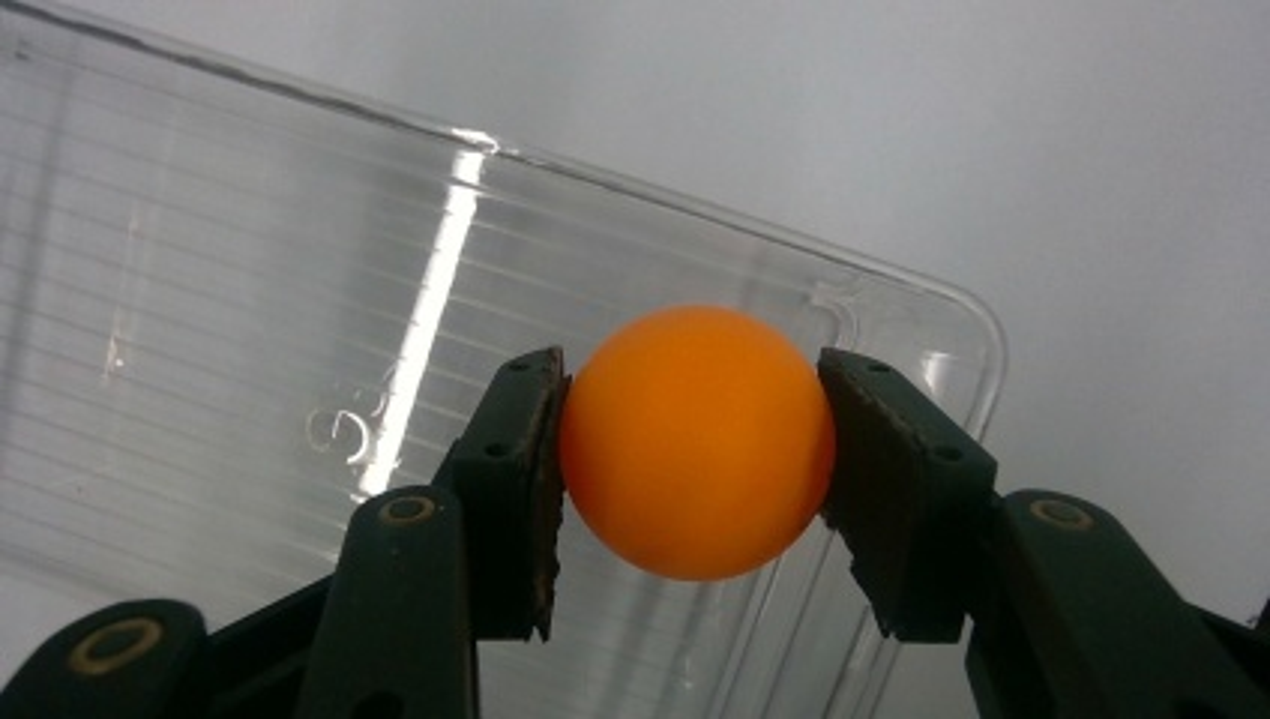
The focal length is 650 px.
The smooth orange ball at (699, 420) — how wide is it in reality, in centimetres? The estimated width of the smooth orange ball at (699, 420) is 3.6 centimetres.
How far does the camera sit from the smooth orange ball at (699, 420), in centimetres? The camera depth at the smooth orange ball at (699, 420) is 8.0 centimetres.
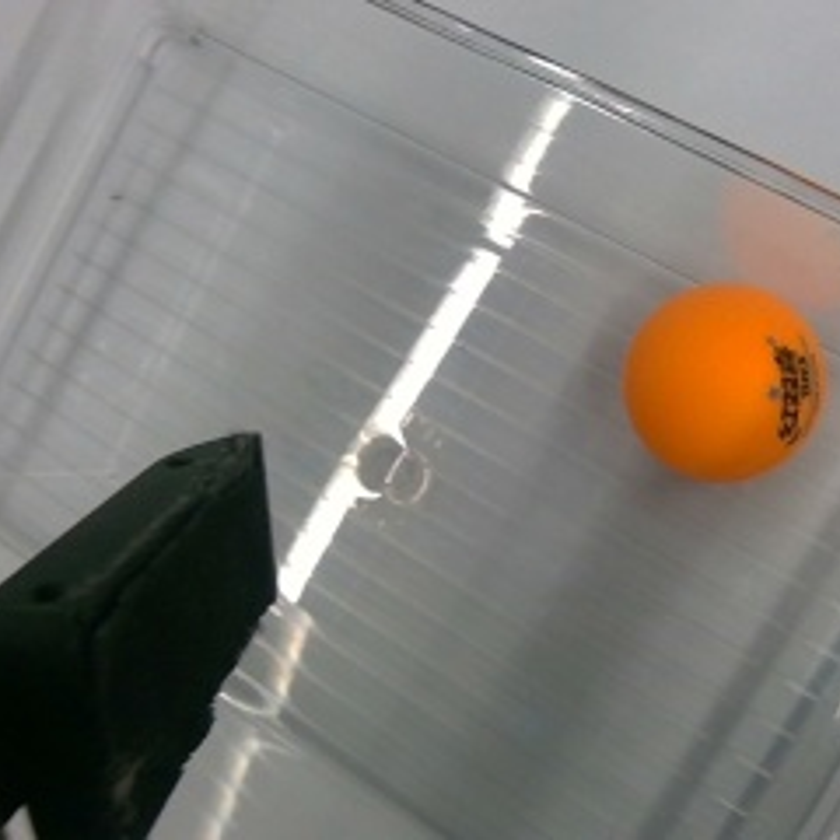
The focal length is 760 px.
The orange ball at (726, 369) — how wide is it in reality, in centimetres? The estimated width of the orange ball at (726, 369) is 3.6 centimetres.
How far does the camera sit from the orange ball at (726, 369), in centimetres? The camera depth at the orange ball at (726, 369) is 13.5 centimetres.
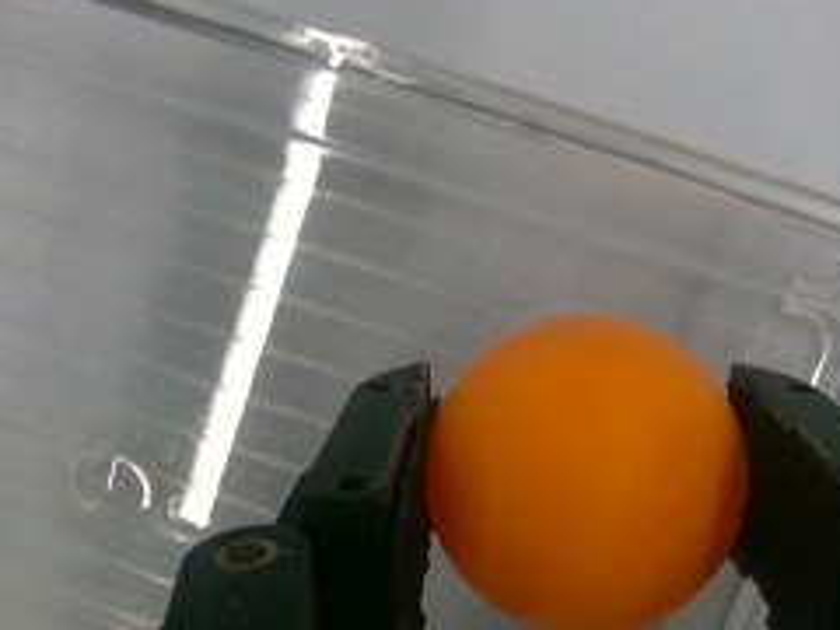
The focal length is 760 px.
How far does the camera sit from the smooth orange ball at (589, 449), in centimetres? The camera depth at the smooth orange ball at (589, 449) is 8.0 centimetres.
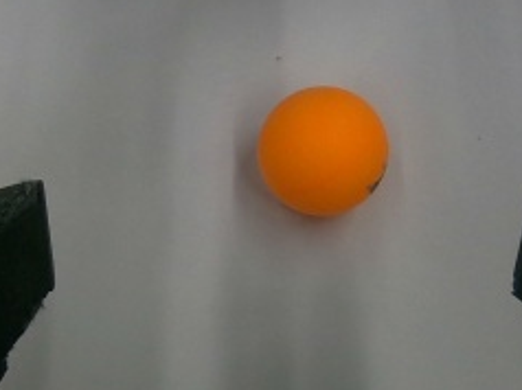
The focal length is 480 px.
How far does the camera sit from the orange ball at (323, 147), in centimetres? The camera depth at the orange ball at (323, 147) is 13.5 centimetres.
